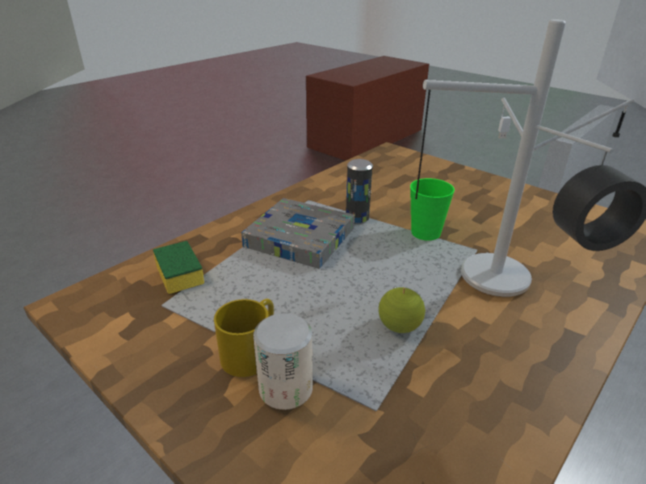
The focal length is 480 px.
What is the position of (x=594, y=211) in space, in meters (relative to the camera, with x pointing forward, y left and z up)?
(1.111, -0.631, 0.070)

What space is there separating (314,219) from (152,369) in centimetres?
44.5

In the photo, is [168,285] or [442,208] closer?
[168,285]

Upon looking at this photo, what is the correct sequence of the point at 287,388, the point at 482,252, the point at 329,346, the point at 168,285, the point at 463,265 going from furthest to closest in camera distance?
the point at 482,252 → the point at 463,265 → the point at 168,285 → the point at 329,346 → the point at 287,388

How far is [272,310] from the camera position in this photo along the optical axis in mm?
741

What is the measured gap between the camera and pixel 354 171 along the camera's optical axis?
98.5cm

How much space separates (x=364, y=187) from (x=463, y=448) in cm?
56.0

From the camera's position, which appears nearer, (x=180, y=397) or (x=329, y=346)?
(x=180, y=397)

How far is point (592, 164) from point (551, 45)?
2.15 metres

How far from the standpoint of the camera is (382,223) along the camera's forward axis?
3.469 feet

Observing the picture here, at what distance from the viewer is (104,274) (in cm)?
89.5

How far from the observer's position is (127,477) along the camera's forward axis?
1.28 meters

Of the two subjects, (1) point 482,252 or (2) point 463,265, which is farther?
(1) point 482,252

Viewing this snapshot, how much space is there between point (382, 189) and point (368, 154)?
23.4 centimetres

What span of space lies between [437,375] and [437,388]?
0.95 inches

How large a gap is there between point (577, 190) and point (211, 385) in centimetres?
54.4

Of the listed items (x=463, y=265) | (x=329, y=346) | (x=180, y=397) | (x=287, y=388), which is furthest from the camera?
(x=463, y=265)

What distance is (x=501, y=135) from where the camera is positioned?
0.83m

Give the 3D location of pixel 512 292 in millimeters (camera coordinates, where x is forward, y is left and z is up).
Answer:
(834, -330, -88)

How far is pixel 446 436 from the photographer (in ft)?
1.99

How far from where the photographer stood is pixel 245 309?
2.336 feet

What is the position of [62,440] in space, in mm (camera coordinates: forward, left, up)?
(1371, 746, -568)

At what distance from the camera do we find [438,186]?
99.9 centimetres
